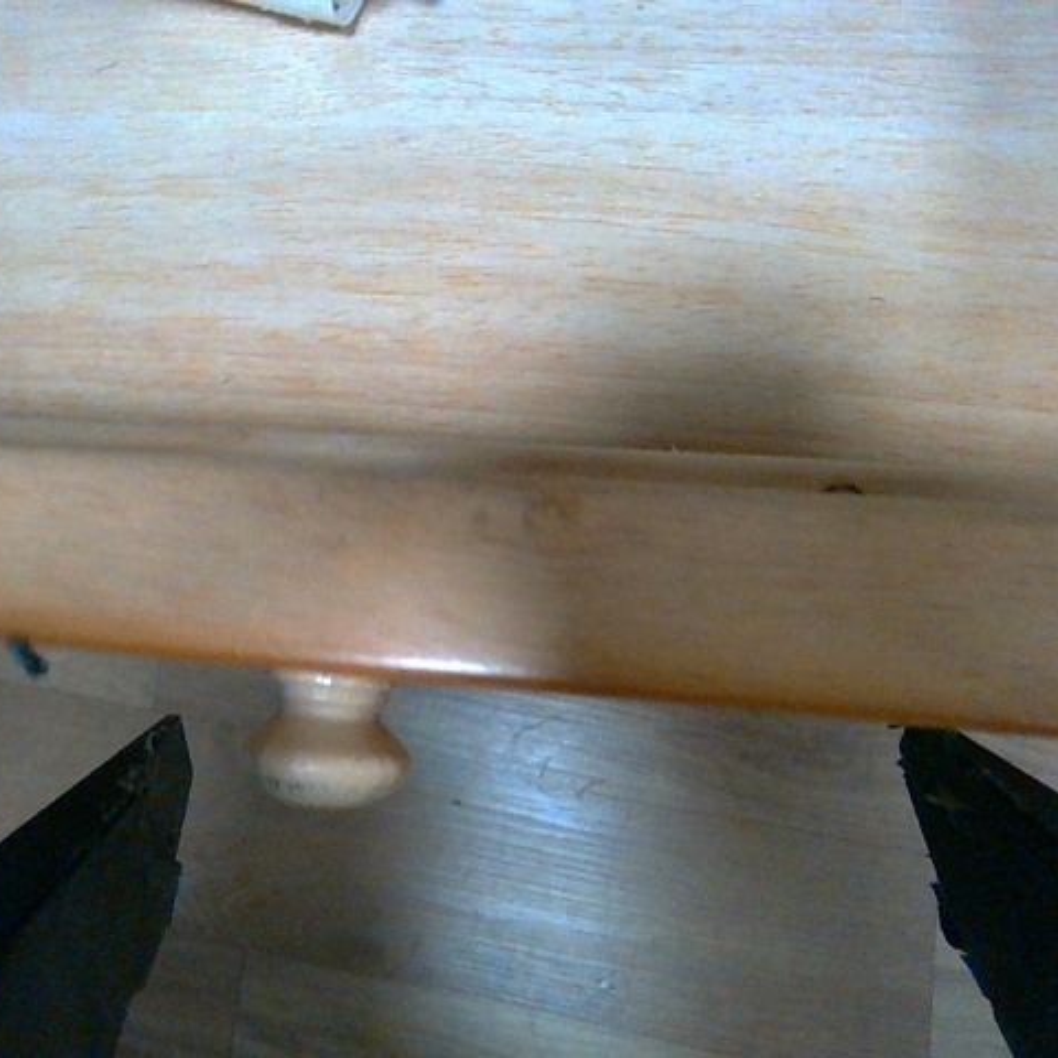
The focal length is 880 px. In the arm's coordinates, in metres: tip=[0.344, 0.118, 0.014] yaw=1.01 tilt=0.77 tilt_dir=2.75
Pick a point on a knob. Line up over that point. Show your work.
Knob: pixel (331, 737)
Where the gripper would land: (531, 736)
Gap right in the picture ≈ -0.026 m
Gap up in the picture ≈ 0.000 m
Picture right, in the arm's axes = (cos(yaw), sin(yaw)) = (cos(1.01), sin(1.01)) = (0.532, 0.847)
Picture up, in the arm's axes = (-sin(yaw), cos(yaw)) = (-0.847, 0.532)
Move = gap right · picture right + gap up · picture up = -0.026 · (0.532, 0.847) + 0.000 · (-0.847, 0.532) = (-0.014, -0.022) m
Goal = tip + move = (0.344, 0.118) + (-0.014, -0.022) = (0.330, 0.096) m
Length of the move = √((-0.014)² + (-0.022)²) = 0.026 m
Already lined up (within 0.02 m)? 0.026 ≥ 0.02, so no
